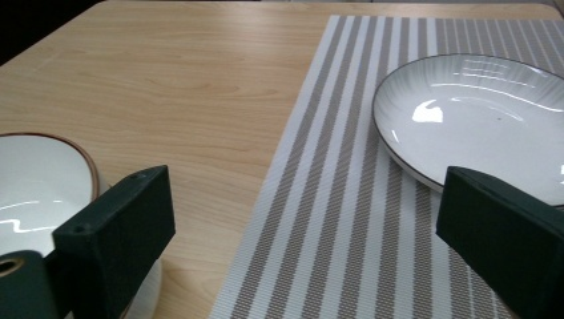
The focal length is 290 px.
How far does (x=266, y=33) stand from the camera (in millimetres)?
438

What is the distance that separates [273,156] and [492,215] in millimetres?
217

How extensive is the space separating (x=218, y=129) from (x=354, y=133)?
0.469ft

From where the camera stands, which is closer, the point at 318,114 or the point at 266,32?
the point at 318,114

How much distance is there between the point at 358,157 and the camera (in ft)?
0.877

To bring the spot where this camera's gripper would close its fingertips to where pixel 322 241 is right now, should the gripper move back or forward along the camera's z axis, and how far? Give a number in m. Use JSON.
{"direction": "forward", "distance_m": 0.108}

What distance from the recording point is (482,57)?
0.952 ft

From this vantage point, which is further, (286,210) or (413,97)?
(413,97)

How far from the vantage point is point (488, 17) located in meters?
0.395

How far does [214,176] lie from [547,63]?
384 mm

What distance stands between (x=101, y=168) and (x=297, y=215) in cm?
21.1

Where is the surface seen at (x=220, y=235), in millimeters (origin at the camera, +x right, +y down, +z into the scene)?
(-49, 62, 234)

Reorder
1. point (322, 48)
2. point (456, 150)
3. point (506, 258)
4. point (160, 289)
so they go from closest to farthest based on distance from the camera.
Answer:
1. point (506, 258)
2. point (160, 289)
3. point (456, 150)
4. point (322, 48)

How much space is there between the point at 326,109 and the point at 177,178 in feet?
0.554

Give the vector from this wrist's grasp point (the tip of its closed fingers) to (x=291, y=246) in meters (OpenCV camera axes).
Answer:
(-0.001, 0.060, 0.108)

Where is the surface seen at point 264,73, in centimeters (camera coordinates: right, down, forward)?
(-2.2, -11.0, 37.1)

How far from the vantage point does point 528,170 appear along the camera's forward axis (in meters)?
0.232

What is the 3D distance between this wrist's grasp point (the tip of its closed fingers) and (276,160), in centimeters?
16.5

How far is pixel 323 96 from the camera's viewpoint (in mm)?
328

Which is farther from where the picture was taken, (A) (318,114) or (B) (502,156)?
(A) (318,114)

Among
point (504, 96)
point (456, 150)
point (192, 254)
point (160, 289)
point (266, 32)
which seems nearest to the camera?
point (160, 289)

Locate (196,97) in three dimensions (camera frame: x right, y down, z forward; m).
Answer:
(-0.104, -0.076, 0.355)

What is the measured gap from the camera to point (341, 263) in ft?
0.683

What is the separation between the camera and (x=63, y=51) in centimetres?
47.9

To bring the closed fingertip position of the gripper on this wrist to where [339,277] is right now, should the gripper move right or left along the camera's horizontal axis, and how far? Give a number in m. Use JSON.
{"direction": "right", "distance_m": 0.032}

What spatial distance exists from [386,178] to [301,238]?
91 millimetres

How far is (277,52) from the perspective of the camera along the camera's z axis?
40.0 centimetres
